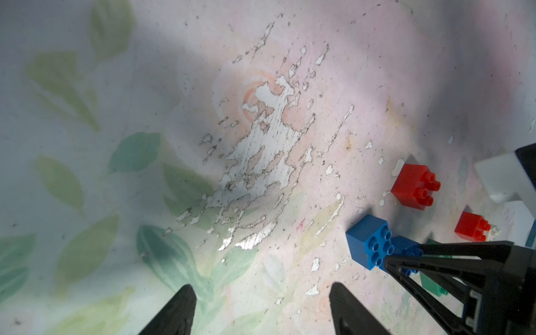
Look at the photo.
distance, fingertips to the blue brick located at x=369, y=235 = 11 centimetres.
